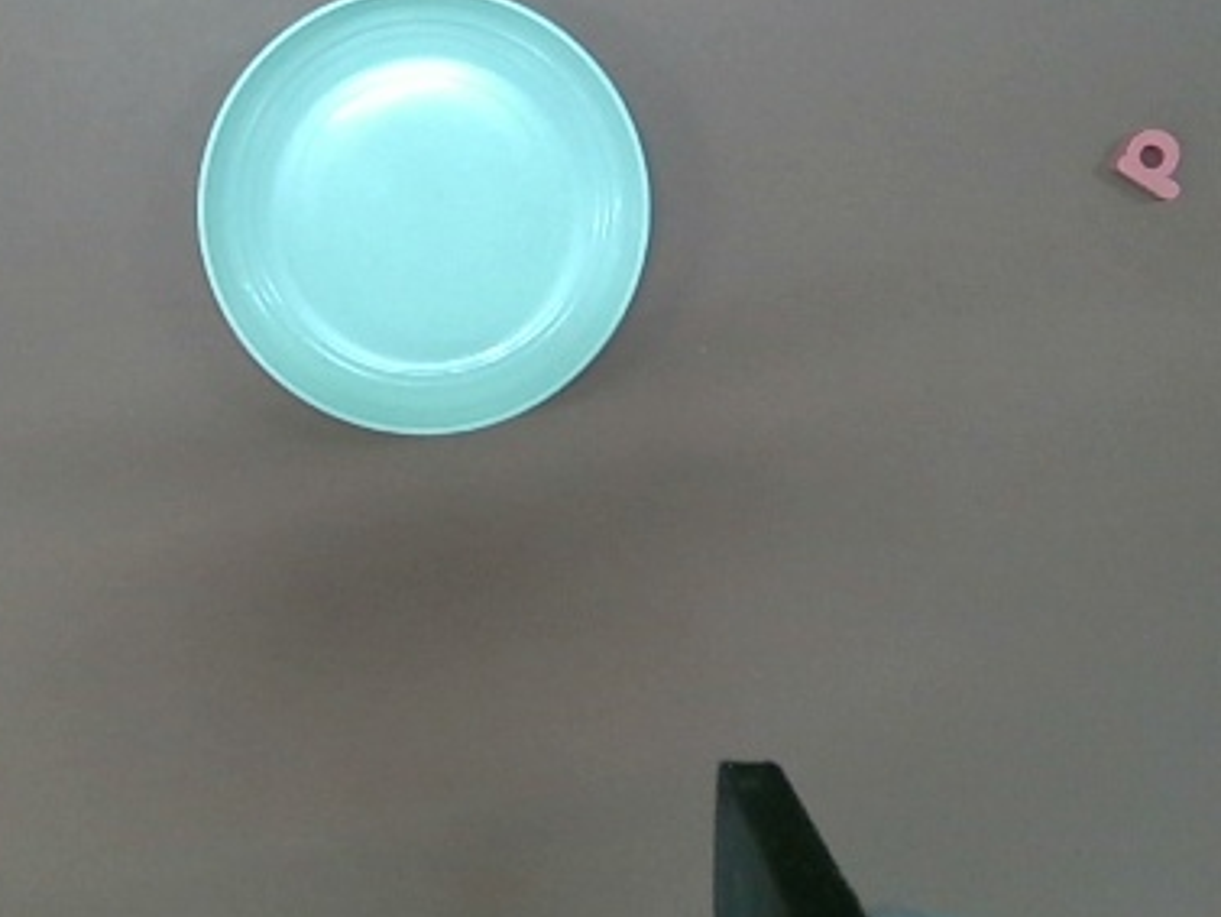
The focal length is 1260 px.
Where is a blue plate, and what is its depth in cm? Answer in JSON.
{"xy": [422, 170], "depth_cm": 56.8}
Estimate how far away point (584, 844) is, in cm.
62.3
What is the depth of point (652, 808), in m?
0.62
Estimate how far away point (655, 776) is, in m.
0.62
